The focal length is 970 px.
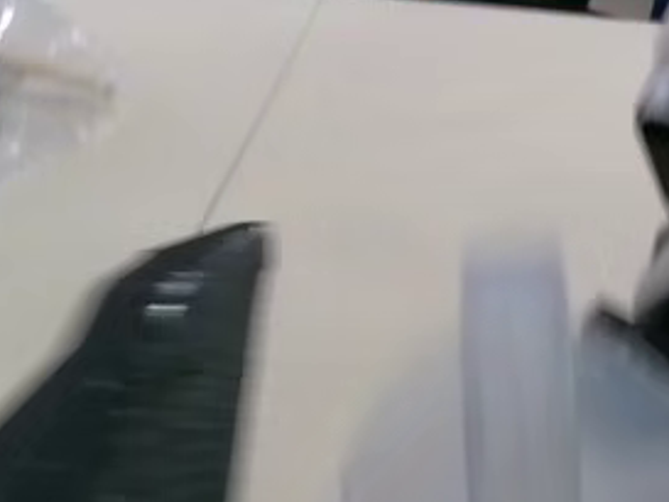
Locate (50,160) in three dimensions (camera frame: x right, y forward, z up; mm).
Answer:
(-139, 496, 45)

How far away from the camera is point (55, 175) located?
48.7 cm

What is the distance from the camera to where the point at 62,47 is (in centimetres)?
52.8

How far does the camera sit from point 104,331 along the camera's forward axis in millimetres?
80

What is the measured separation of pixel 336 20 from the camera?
2.068 feet

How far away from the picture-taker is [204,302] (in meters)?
0.086

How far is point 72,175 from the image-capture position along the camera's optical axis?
487 millimetres

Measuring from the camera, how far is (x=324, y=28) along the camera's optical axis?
62.3 centimetres

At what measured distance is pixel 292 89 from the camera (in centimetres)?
55.7

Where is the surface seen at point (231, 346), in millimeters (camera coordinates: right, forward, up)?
(-9, 90, -9)

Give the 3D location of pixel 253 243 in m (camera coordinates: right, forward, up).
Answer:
(-0.008, 0.099, 0.001)

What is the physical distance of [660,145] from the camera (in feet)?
0.568
